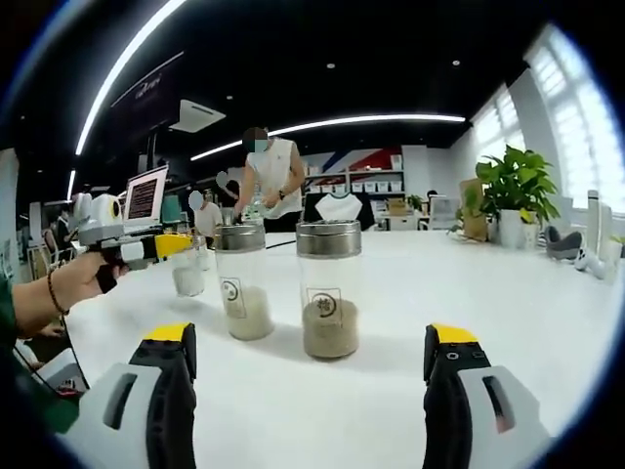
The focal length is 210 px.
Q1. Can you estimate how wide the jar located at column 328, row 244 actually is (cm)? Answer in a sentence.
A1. From the image, the width of the jar located at column 328, row 244 is estimated at 4.7 cm.

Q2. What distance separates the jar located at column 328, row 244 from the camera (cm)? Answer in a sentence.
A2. The jar located at column 328, row 244 lies at roughly 14.4 cm from the camera.

